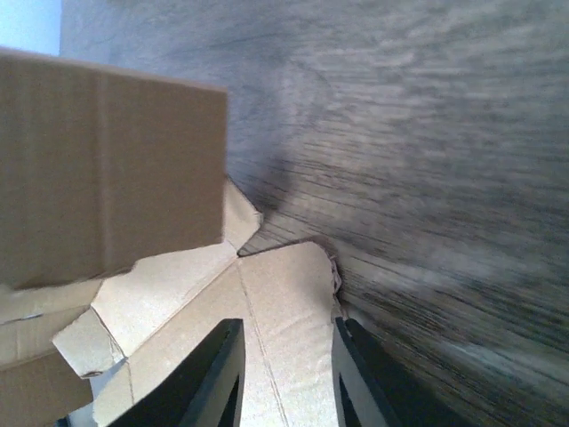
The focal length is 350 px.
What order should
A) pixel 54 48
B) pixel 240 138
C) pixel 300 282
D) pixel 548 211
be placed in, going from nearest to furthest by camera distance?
pixel 548 211 < pixel 300 282 < pixel 240 138 < pixel 54 48

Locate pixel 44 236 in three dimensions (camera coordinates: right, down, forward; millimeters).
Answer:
(-53, 5, 77)

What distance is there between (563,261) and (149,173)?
9.1cm

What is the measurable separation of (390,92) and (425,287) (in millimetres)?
51

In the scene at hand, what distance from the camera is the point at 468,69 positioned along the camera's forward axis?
77 mm

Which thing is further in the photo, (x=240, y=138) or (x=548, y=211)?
(x=240, y=138)

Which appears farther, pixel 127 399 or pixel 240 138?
pixel 127 399

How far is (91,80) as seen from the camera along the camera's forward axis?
0.243ft

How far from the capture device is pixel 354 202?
0.101 meters

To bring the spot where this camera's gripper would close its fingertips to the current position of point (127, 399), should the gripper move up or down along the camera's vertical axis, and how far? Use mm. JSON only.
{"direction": "down", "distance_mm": 81}

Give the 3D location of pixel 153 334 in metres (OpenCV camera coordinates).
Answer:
(-0.074, 0.069, 0.198)

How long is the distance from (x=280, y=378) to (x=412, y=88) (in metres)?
0.101

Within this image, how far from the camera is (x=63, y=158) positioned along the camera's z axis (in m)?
0.075

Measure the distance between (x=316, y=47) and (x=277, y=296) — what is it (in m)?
0.086

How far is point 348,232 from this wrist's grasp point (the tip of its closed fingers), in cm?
3.5

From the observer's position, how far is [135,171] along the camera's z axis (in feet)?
0.281

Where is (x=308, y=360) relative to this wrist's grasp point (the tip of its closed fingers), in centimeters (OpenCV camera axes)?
(0.7, 1.3, 1.5)

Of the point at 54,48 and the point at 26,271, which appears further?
the point at 54,48

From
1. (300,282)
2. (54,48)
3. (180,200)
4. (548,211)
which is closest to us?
(548,211)

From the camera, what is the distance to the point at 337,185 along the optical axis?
0.106m

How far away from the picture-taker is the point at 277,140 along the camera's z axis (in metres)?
0.128

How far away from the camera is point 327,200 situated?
0.109 m

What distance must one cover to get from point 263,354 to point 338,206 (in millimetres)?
63

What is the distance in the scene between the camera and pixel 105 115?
78 mm

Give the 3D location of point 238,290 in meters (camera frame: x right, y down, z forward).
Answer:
(-0.018, 0.031, 0.141)

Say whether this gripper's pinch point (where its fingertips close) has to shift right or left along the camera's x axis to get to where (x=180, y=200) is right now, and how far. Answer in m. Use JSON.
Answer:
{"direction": "left", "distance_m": 0.030}

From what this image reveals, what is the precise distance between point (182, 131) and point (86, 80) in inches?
0.98
